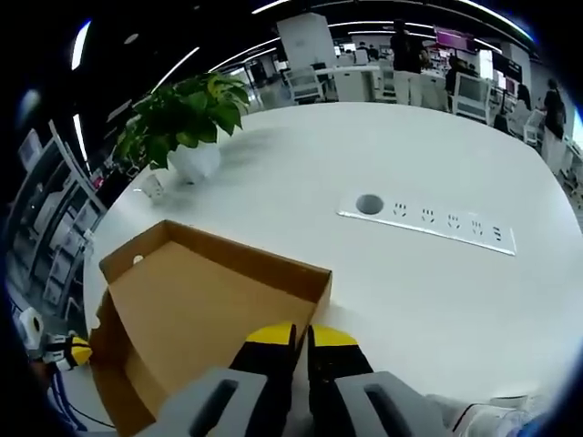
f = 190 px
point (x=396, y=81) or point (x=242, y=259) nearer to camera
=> point (x=242, y=259)
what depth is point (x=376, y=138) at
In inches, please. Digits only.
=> 15.3
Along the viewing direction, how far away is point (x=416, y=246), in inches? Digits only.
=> 8.2
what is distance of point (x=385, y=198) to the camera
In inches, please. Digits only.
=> 10.6
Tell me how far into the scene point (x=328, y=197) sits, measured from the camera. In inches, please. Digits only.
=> 11.8
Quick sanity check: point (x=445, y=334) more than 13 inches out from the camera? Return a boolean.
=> False
